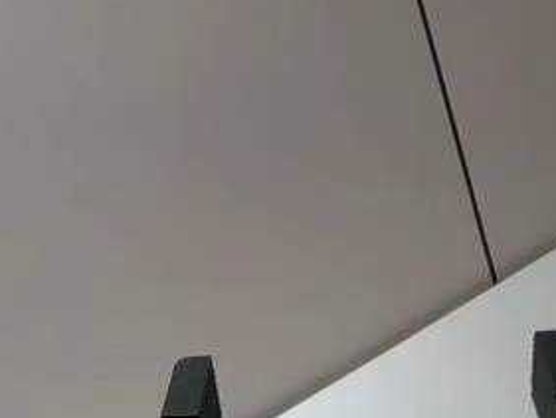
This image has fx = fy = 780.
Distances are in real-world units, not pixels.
Measure the straight-line distance from the spot at pixel [74, 86] to the spot at pixel [127, 363]. Write numbers in words.
=> One hundred seventy-six millimetres.
What's the range from the camera to the spot at pixel [72, 151]? Write numbers in words.
=> Four hundred sixty-four millimetres.
Find the real distance, not the image one, between the spot at pixel [16, 4] and the spot at pixel [56, 98]. Write numbers in words.
=> Fifty-six millimetres.
what depth is the spot at pixel [347, 347] at
Write numbers in words.
=> Five hundred seventy-two millimetres.
Which of the spot at pixel [16, 4] and the spot at pixel [127, 363] is at the front, depth-wise?
=> The spot at pixel [16, 4].
